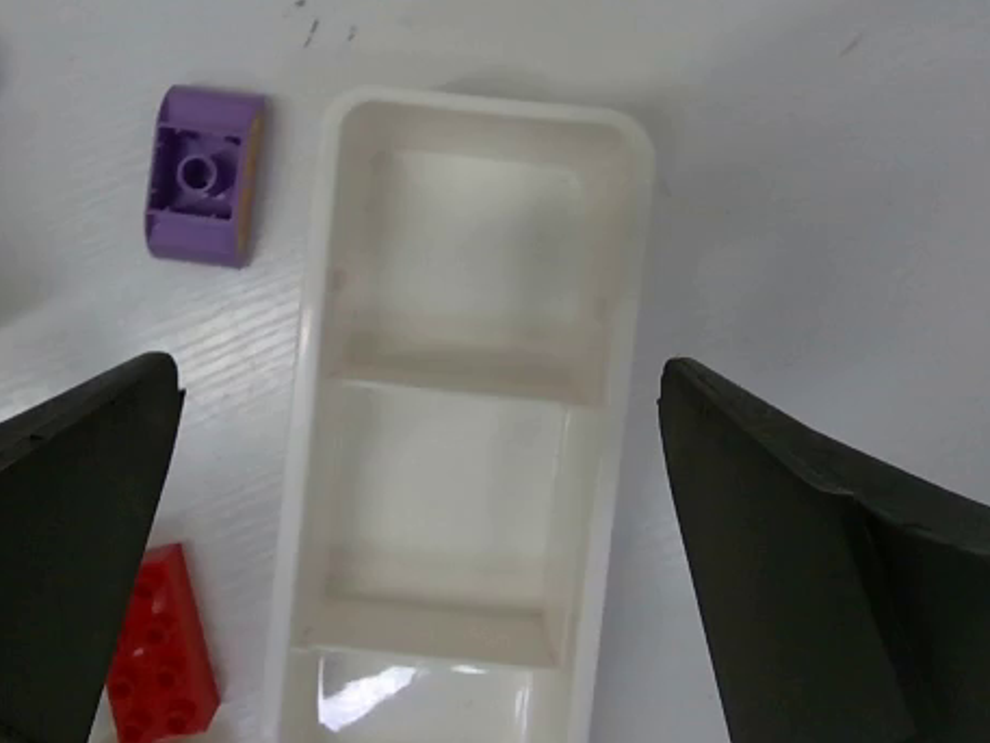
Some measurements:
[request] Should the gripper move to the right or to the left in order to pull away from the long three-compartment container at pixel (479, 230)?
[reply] left
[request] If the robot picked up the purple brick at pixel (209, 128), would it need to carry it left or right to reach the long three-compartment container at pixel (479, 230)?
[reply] right
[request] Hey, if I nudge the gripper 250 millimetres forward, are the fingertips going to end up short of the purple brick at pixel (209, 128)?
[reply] no
